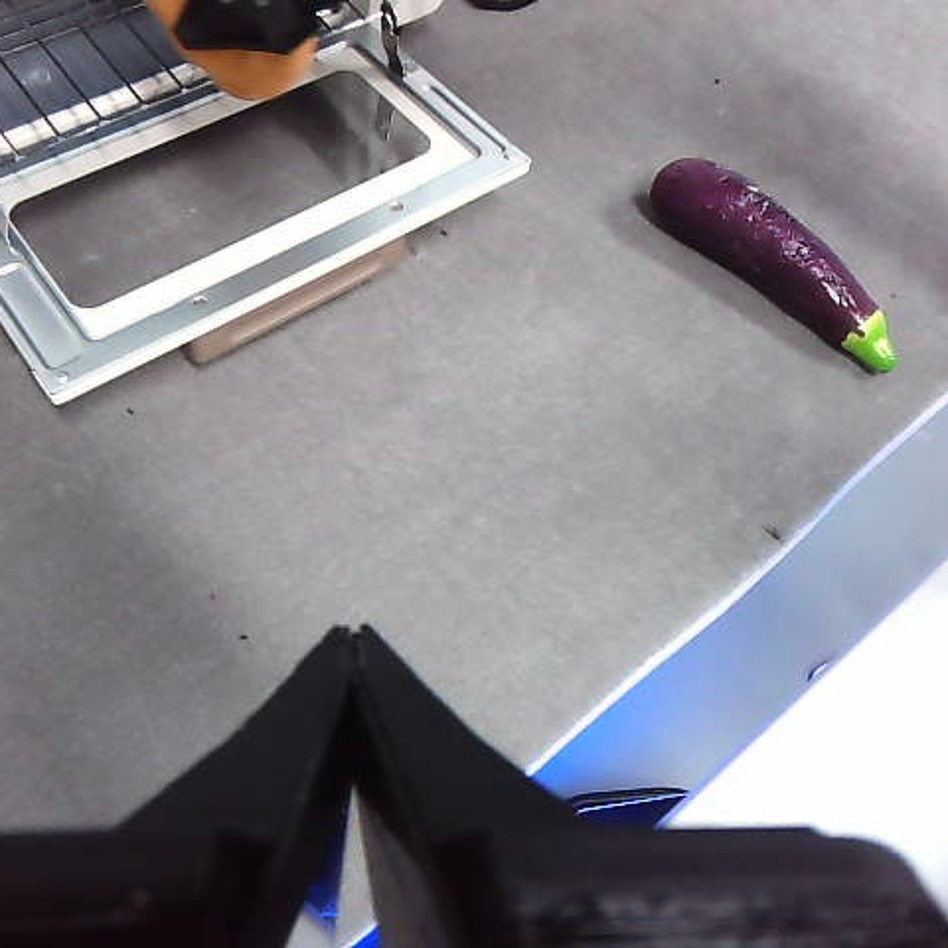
<question>Which side should I shove the dark purple eggplant from, right or left, so it slides out of the frame across the more distant side edge?
(a) right (b) left</question>
<answer>a</answer>
<question>After a pan to centre the dark purple eggplant that goes twice as far as needed, on which side of centre does the dark purple eggplant end up, right or left?
(a) right (b) left</question>
<answer>b</answer>
